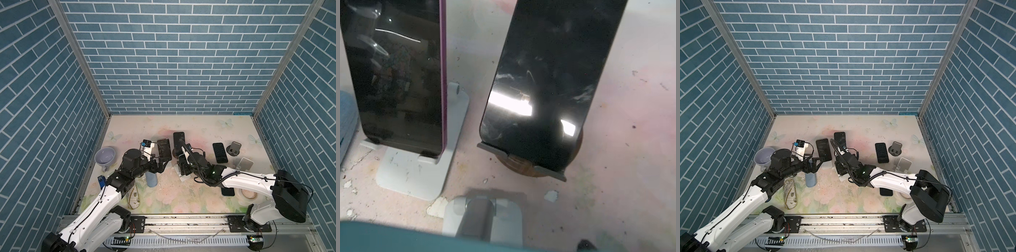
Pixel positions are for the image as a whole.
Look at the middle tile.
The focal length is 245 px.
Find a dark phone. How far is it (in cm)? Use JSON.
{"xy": [559, 49], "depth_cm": 17.3}
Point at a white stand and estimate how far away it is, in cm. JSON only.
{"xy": [409, 174], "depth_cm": 22.9}
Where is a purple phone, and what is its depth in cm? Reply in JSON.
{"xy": [390, 31], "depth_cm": 14.9}
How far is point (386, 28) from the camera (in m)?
0.149
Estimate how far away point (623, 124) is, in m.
0.244
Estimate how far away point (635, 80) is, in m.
0.266
